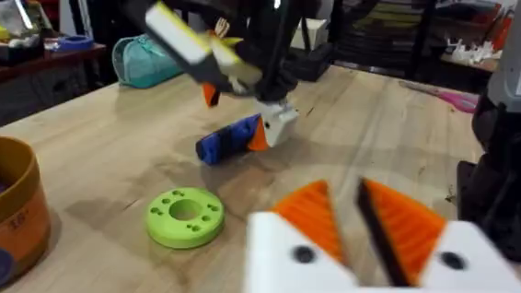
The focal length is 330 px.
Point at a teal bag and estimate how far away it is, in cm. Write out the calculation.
Location: (150, 57)
Edges: (137, 36), (153, 85)
Apparent size = sqrt((153 - 137)^2 + (85 - 36)^2) = 52 px
True size: about 10.7 cm
Depth = focal length * true size / apparent size = 330 * 10.7 / 52 = 67.9 cm
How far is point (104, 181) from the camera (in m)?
0.45
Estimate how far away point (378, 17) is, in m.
1.59
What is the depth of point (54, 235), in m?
0.37
